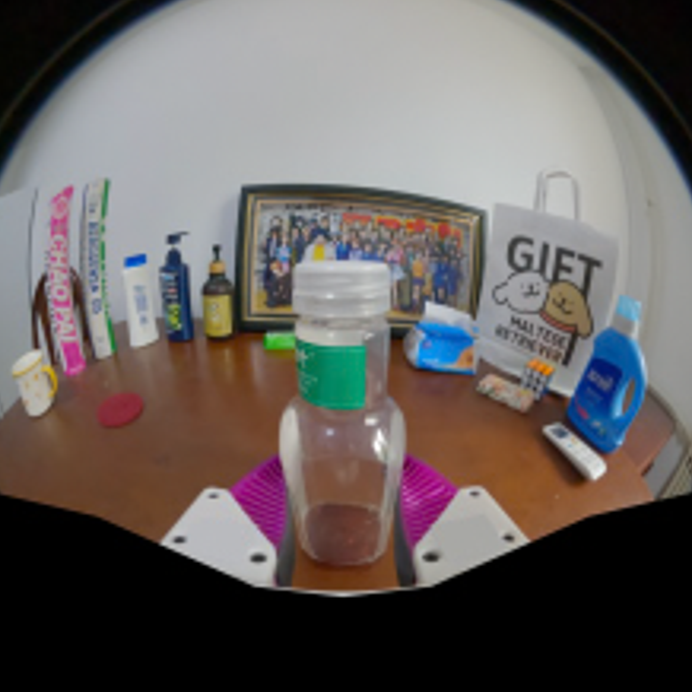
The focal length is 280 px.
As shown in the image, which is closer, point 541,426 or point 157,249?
point 541,426

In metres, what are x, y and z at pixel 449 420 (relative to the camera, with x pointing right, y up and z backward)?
(0.146, -0.106, -0.366)

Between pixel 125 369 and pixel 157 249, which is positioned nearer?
pixel 125 369

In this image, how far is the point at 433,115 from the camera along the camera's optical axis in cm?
53.5

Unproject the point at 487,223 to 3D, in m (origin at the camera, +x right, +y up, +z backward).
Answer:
(0.358, 0.309, -0.586)

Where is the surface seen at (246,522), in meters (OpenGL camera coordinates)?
(-0.034, -0.059, -0.075)

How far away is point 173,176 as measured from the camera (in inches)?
20.76

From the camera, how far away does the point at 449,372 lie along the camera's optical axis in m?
0.498

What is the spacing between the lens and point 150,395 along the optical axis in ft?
1.143

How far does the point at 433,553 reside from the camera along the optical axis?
6.2 centimetres

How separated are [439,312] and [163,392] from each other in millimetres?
490

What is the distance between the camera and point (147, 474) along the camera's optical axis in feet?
0.712

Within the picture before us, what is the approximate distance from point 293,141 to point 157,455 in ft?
2.337

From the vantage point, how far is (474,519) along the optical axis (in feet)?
0.242

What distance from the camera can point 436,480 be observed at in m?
0.105

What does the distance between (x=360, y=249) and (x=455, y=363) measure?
32.3 centimetres

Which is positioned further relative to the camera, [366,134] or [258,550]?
[366,134]

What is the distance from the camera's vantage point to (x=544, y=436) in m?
0.320

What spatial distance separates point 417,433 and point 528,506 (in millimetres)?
179

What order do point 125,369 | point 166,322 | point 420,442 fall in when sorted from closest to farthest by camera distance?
point 420,442, point 125,369, point 166,322

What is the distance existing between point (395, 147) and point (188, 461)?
779 millimetres

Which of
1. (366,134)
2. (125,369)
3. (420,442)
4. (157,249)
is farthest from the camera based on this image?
(157,249)

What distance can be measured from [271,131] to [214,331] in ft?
1.716
